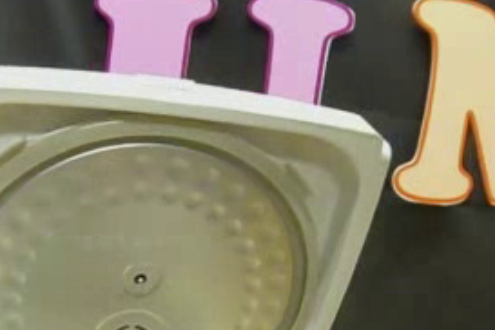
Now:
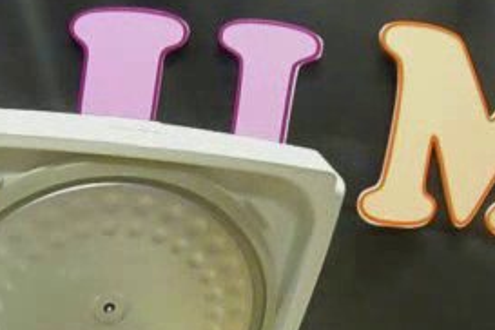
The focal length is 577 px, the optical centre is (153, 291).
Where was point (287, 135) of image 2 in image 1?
[322, 104]
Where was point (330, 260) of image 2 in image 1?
[373, 231]
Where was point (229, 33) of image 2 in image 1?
[258, 6]
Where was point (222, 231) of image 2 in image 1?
[261, 196]
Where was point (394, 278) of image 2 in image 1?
[429, 258]
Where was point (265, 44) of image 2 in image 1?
[296, 17]
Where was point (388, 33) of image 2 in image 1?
[421, 7]
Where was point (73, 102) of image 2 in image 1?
[99, 71]
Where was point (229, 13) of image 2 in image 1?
out of view
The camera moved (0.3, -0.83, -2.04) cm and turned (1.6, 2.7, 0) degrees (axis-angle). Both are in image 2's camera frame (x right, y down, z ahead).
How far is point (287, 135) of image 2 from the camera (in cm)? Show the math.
In image 1: (322, 104)
Lens distortion: too large to triangulate
Estimated depth: about 65.4 cm
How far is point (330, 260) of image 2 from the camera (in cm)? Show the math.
In image 1: (373, 231)
Lens distortion: too large to triangulate
Estimated depth: about 70.3 cm
